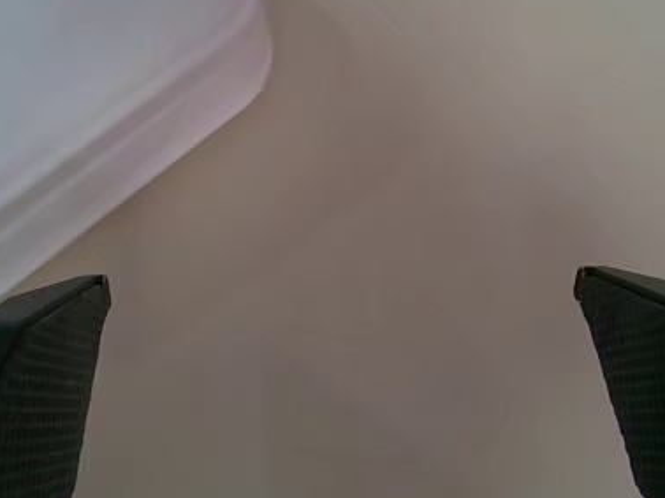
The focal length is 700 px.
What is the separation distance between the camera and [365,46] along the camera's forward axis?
0.478 ft

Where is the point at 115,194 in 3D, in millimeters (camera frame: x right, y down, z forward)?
(-39, -10, 123)

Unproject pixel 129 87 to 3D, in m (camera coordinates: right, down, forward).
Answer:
(-0.033, -0.026, 0.110)

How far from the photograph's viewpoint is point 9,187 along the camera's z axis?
0.342ft

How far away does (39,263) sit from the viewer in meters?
0.12

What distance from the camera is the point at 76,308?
0.286 ft

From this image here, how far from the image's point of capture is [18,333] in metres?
0.07

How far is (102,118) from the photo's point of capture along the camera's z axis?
0.11 meters

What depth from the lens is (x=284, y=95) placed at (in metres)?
0.14

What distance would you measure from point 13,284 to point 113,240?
1.9 centimetres

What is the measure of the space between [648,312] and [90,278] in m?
0.07

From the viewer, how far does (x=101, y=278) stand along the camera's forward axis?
3.83 inches

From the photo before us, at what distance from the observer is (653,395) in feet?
0.28

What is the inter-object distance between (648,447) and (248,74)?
9.2 cm

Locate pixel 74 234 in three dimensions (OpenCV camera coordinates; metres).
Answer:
(-0.046, -0.003, 0.123)
